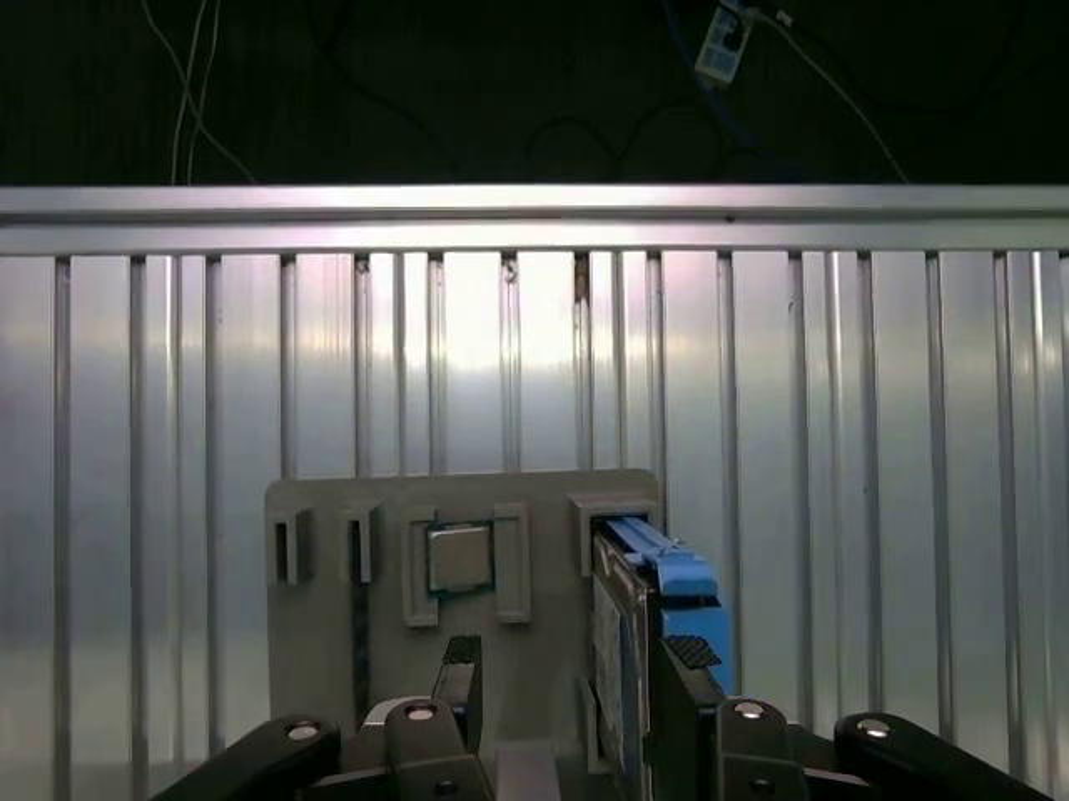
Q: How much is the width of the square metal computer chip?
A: ~32 millimeters
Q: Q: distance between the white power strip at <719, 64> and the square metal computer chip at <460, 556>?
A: ~1201 millimeters
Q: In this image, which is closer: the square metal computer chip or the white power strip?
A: The square metal computer chip
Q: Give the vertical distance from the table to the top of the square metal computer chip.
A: ~21 millimeters
